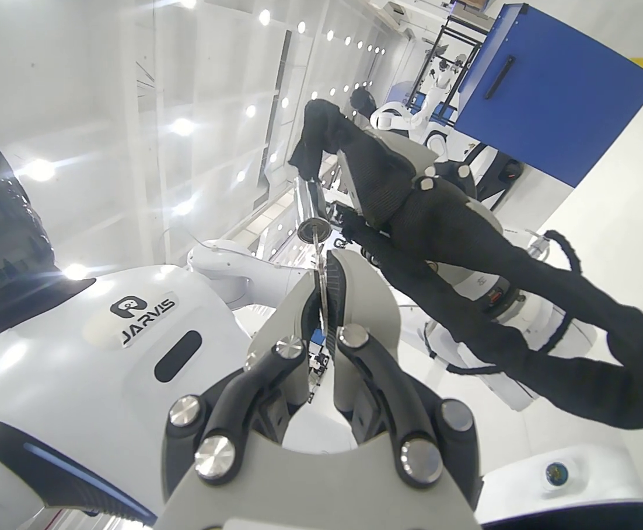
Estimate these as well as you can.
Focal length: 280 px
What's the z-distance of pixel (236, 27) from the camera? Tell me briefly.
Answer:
I'd estimate 3.63 metres.
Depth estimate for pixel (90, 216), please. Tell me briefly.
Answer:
That's 3.10 metres.
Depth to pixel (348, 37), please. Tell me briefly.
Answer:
Looks like 5.78 metres.
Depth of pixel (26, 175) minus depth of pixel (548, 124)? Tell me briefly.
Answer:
It's 1.22 metres farther away.
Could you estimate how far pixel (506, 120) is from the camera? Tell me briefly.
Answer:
Pixel (506, 120) sits about 1.25 metres away.
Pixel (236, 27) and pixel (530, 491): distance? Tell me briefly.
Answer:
Close to 5.05 metres.
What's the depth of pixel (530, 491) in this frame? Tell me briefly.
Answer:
Roughly 0.59 metres.
